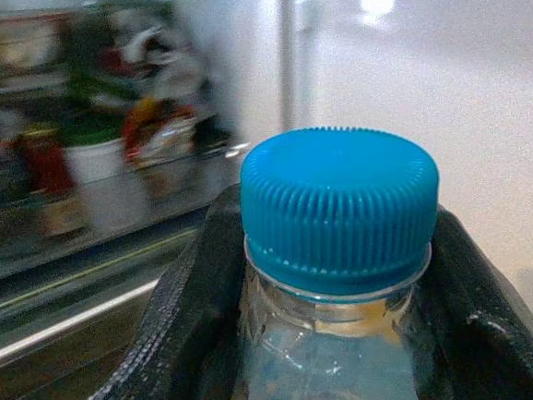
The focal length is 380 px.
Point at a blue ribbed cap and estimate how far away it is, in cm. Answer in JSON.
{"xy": [338, 201], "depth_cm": 5.7}
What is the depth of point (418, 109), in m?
0.338
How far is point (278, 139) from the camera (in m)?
0.075
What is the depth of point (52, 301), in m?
0.480
